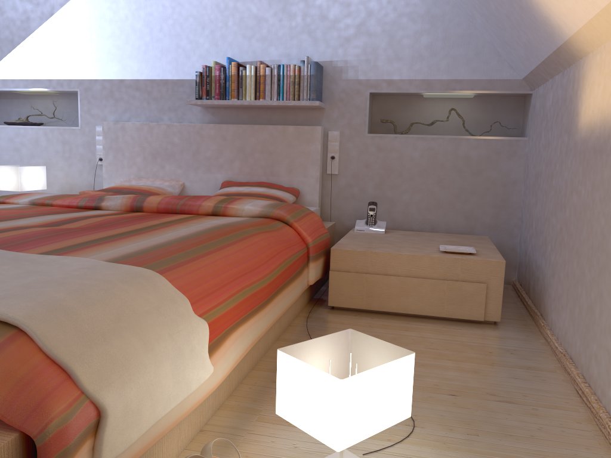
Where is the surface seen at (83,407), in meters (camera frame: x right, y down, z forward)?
(-0.38, 0.31, 0.90)

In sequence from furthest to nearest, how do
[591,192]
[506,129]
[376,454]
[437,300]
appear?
[506,129] → [437,300] → [591,192] → [376,454]

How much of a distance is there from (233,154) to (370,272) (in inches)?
58.1

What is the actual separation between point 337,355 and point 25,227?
4.43 ft

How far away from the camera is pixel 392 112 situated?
3785 mm

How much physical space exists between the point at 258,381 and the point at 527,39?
2.08m

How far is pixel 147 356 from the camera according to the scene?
112 cm

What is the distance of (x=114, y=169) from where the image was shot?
12.8 ft

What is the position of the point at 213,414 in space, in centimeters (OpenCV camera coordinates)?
(-29, 57, 164)

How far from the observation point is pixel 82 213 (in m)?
2.58

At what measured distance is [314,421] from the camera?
47.7 inches

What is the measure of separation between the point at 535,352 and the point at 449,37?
81.0 inches

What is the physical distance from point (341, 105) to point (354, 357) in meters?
2.41

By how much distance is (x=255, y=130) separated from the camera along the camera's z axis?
3621 millimetres

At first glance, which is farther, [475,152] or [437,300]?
[475,152]

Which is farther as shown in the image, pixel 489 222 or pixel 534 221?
pixel 489 222

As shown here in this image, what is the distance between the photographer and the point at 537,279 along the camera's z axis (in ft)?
9.10

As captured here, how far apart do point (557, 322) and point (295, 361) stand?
1.55 m

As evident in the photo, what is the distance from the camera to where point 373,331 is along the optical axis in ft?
8.06

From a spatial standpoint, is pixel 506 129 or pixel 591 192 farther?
pixel 506 129

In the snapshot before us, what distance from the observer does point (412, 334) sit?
95.8 inches

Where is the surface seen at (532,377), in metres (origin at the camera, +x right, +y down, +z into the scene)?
(0.86, 0.56, 2.00)

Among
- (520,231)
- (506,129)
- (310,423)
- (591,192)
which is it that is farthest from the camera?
(506,129)
